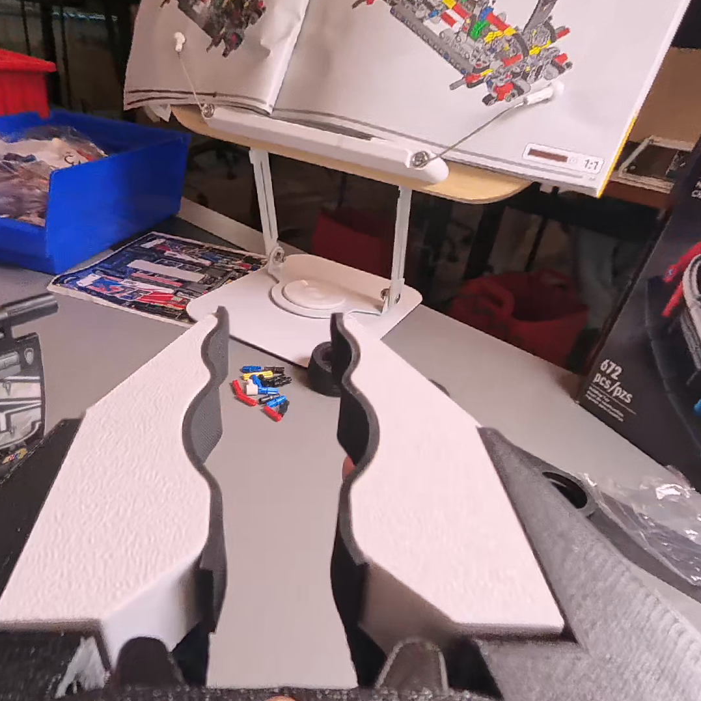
- nearer the camera? the point at (390, 485) or the point at (12, 595)
= point at (12, 595)
- Can you tell how far the point at (512, 438) is from the camera? In inches, please. Digits only.
= 15
- How far from the point at (390, 485) is the point at (512, 438)? In inches, please. Digits only.
= 13
- What's the spatial distance between the point at (308, 171) and the point at (12, 595)? In inches, please. Digits only.
= 162
- Quick one: the point at (341, 571) or the point at (54, 181), which is farther out from the camera?
= point at (54, 181)
